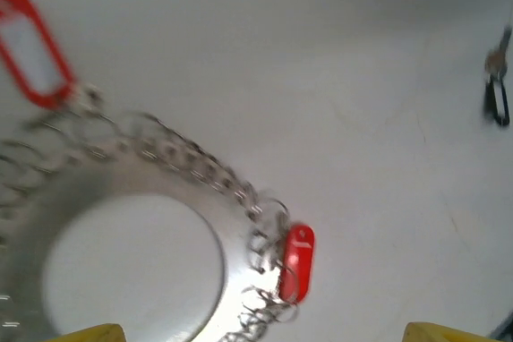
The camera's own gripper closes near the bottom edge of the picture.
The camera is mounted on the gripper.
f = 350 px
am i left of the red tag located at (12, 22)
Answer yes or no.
No.
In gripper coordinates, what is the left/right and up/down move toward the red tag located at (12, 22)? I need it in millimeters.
Left: 104 mm and up: 79 mm.
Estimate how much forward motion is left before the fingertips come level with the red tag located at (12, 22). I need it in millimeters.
About 94 mm.
